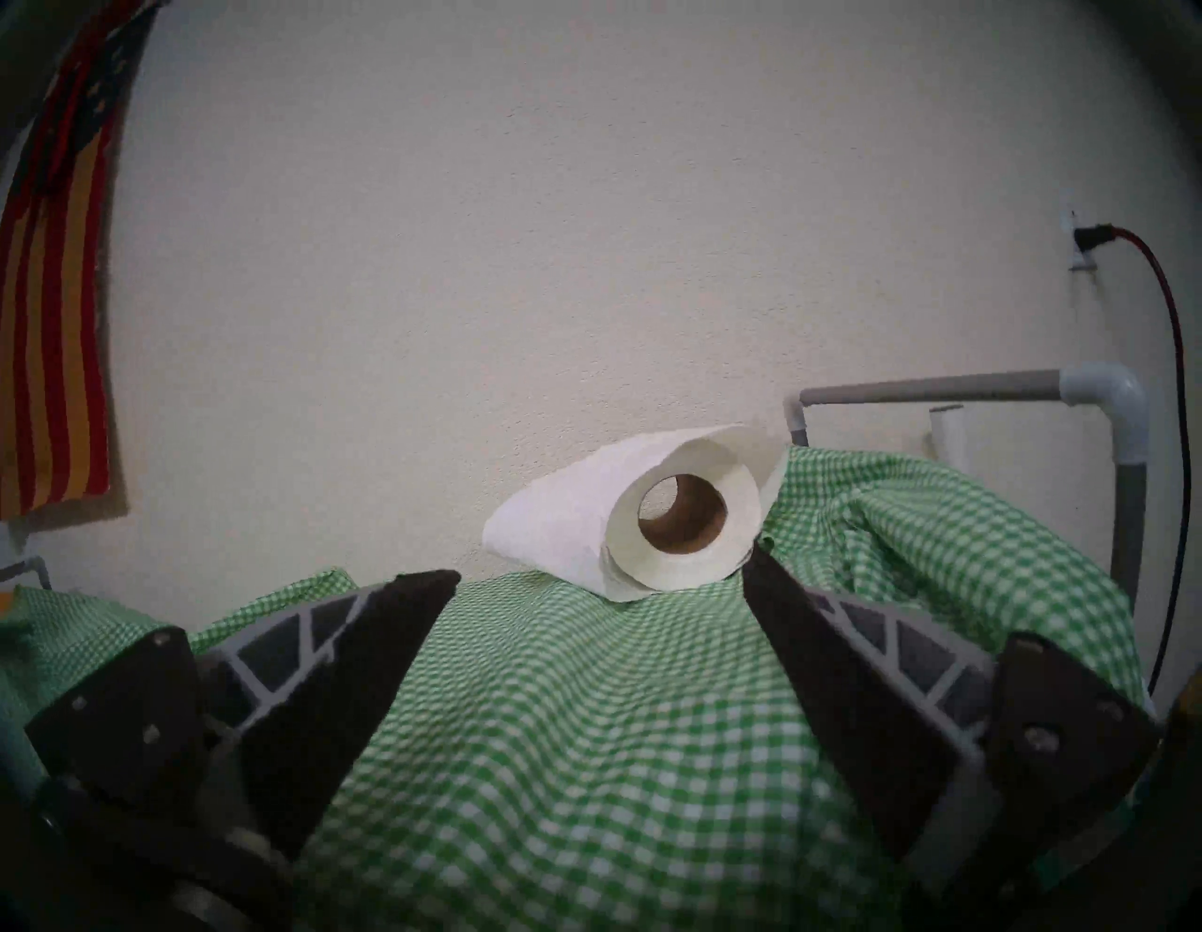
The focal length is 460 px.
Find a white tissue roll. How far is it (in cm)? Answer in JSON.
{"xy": [569, 525], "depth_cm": 21.5}
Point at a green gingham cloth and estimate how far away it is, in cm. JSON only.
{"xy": [494, 827], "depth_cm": 7.5}
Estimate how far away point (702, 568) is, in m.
0.245
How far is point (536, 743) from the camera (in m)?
0.099
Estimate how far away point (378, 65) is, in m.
0.382
